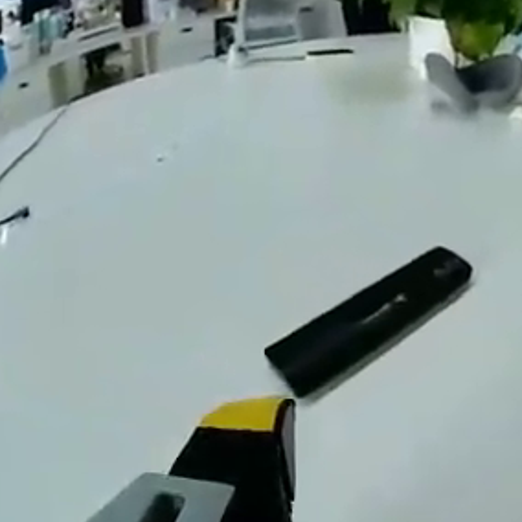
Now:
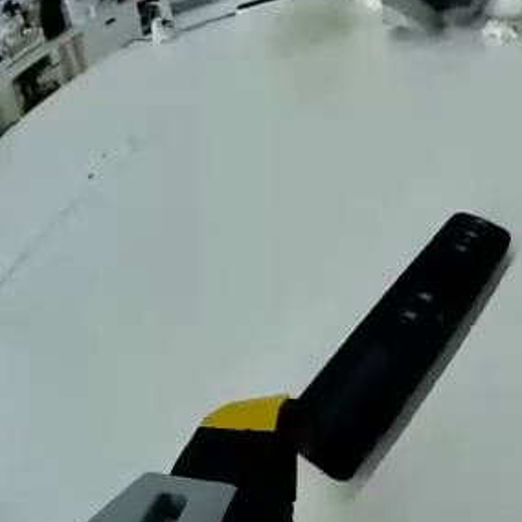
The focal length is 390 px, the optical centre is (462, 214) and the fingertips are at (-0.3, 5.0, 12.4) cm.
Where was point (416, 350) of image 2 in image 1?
[376, 331]
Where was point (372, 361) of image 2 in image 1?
[341, 331]
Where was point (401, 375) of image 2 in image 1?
[360, 345]
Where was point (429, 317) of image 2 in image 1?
[394, 310]
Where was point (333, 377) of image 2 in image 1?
[309, 336]
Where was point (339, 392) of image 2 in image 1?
[312, 347]
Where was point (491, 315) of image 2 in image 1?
[442, 323]
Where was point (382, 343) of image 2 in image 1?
[354, 319]
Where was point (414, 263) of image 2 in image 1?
[396, 272]
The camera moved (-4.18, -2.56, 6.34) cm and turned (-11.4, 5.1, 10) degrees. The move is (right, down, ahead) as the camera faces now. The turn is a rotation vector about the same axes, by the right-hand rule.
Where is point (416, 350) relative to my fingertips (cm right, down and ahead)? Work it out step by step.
In image 1: (376, 331)
Lens distortion: small
With the camera's turn undone = (376, 331) rotated by (11.4, -5.1, -10) degrees = (358, 268)
Disparity in y = 268 − 350 = -82 px
Pixels from centre = 268 − 214 = 54 px
Depth = (focal length × move down − pixels from centre × move ahead) / disparity = (390 × (-2.56) − 54 × 6.34) / (-82) = (-998.4 − 342.36) / (-82) = -1340.76 / (-82) = 16.4 cm
Right of the camera ≈ -2.0 cm
Down from the camera ≈ 5.9 cm
Offset = (right, down, depth) − fingertips = (-2.0, 5.9, 16.4) − (-0.3, 5.0, 12.4) = (-1.7, 0.9, 4.0) cm
Between the fingers? no
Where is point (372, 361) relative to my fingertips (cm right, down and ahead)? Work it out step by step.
In image 1: (341, 331)
Lens distortion: noticeable, but triangulation still works here
With the camera's turn undone = (341, 331) rotated by (11.4, -5.1, -10) degrees = (324, 274)
Disparity in y = 274 − 361 = -87 px
Pixels from centre = 274 − 214 = 60 px
Depth = (focal length × move down − pixels from centre × move ahead) / disparity = (390 × (-2.56) − 60 × 6.34) / (-87) = (-998.4 − 380.4) / (-87) = -1378.8 / (-87) = 15.8 cm
Right of the camera ≈ -4.0 cm
Down from the camera ≈ 6.4 cm
Offset = (right, down, depth) − fingertips = (-4.0, 6.4, 15.8) − (-0.3, 5.0, 12.4) = (-3.7, 1.4, 3.4) cm
Between the fingers? no
